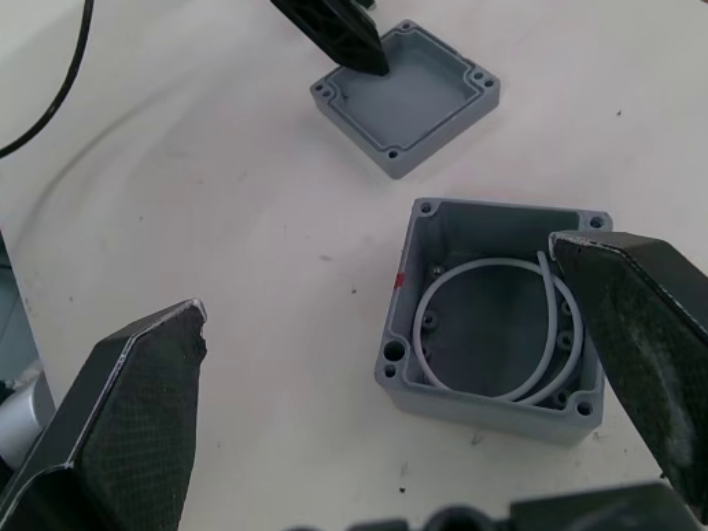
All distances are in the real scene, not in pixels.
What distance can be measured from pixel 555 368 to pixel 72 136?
0.30 meters

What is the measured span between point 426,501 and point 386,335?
0.07 m

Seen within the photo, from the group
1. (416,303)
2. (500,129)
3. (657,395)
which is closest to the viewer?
(657,395)

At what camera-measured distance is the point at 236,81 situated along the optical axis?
0.32 m

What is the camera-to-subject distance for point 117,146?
31.7cm

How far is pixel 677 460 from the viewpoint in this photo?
72mm

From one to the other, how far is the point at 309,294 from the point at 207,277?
54 mm

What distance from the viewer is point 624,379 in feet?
0.27

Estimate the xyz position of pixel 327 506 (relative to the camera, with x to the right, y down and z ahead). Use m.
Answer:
(-0.010, 0.091, 0.207)

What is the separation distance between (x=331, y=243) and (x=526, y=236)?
0.09 metres

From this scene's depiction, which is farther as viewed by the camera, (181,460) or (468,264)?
(468,264)

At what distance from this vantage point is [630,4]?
0.995 feet

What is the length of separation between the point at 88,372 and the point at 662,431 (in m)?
0.08

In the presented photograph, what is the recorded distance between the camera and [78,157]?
317 millimetres

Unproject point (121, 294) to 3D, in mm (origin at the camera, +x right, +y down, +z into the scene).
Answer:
(-117, 15, 269)

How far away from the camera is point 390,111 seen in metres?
0.29

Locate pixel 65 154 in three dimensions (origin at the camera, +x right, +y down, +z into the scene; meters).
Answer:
(-0.176, -0.068, 0.320)

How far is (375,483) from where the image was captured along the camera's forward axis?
0.21 meters

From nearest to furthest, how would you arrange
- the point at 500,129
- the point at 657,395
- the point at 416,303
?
the point at 657,395 → the point at 416,303 → the point at 500,129

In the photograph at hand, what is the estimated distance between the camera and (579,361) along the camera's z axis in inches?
7.17

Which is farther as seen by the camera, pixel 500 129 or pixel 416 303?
pixel 500 129

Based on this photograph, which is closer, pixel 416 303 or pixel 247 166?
pixel 416 303

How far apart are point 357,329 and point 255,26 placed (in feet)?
0.73
